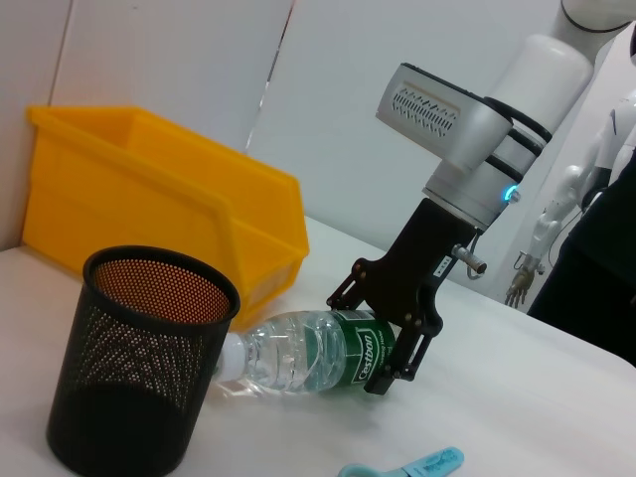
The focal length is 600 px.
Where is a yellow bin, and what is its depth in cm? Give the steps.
Position in the image: (122, 176)
Edge pixels: (33, 164), (302, 259)
Apparent span = sqrt((302 - 33)^2 + (259 - 164)^2) = 285 px
Real span ≈ 23.5 cm
Distance from the camera = focal length * real span / apparent span = 600 * 23.5 / 285 = 49.5 cm
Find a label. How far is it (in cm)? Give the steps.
Position in the image: (370, 338)
Edge pixels: (362, 311), (366, 380)
Apparent span = sqrt((366 - 362)^2 + (380 - 311)^2) = 69 px
Real span ≈ 5.1 cm
Distance from the camera = focal length * real span / apparent span = 600 * 5.1 / 69 = 44.3 cm
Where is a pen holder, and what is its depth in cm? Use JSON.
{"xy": [180, 298], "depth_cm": 36.2}
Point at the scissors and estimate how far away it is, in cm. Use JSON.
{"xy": [442, 462], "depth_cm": 42.3}
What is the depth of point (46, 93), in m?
0.48
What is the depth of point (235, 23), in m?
0.69
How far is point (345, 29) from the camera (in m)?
0.80
